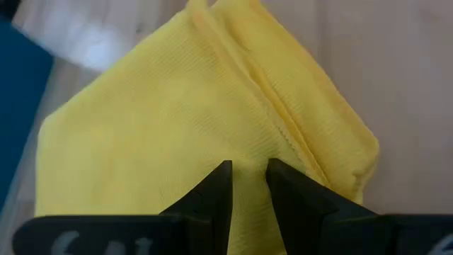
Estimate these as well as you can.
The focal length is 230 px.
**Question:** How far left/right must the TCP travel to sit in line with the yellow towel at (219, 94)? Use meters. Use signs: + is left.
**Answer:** +0.015

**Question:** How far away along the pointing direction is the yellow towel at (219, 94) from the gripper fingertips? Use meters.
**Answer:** 0.026

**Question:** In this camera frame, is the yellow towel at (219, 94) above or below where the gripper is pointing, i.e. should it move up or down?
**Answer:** up

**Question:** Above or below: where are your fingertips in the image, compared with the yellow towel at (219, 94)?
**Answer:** below

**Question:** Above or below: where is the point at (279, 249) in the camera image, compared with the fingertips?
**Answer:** below

